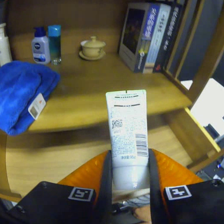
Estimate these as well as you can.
Nearer to camera: the little lidded cup located at x=92, y=48, or the open drawer located at x=53, y=153?
Answer:
The open drawer.
What's the tube located at x=127, y=129's width?
Answer:
About 35 mm.
Measure the little lidded cup located at x=92, y=48 to the open drawer located at x=53, y=153, straight line.
Answer:
About 392 mm.
Who is nearer to the camera, the blue towel located at x=12, y=95 or the tube located at x=127, y=129?
Answer:
The tube.
Give me the depth of the countertop located at x=92, y=90.
Answer:
About 348 mm.
